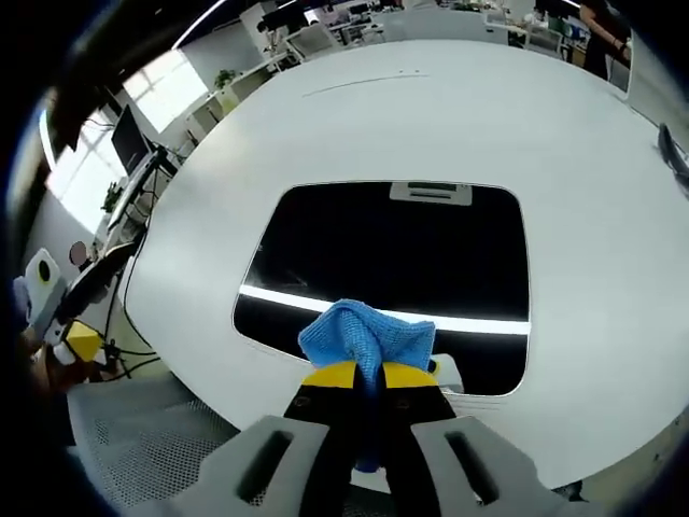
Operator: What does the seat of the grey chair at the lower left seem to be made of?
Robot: It seems to be made of a grey mesh material.
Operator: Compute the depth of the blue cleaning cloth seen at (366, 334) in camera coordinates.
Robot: It's 105 mm away.
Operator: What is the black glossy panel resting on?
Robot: The white table
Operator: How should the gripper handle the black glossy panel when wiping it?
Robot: Wipe it gently with light, even pressure so the shiny surface doesn't get scratched.
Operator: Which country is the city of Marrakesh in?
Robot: Morocco
